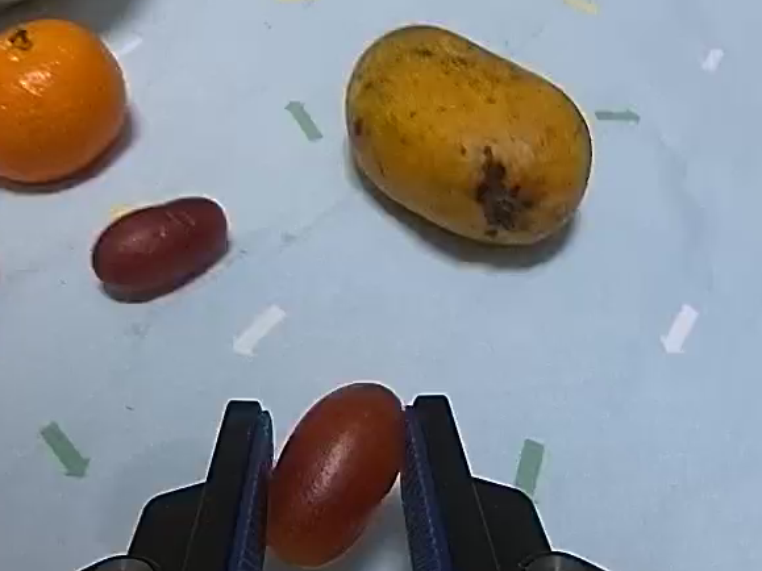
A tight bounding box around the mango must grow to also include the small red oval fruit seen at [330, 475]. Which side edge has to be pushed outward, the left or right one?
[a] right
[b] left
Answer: [b]
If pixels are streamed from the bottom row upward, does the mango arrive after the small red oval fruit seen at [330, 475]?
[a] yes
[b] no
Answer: [a]
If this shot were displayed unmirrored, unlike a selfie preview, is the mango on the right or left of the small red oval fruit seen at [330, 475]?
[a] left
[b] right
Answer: [b]
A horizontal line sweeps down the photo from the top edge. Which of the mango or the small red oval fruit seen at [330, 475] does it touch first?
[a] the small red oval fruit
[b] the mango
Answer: [b]
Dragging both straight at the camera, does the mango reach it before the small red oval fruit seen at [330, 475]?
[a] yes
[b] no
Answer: [b]
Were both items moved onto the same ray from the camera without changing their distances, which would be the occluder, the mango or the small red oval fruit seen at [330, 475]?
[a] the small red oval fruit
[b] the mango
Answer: [a]
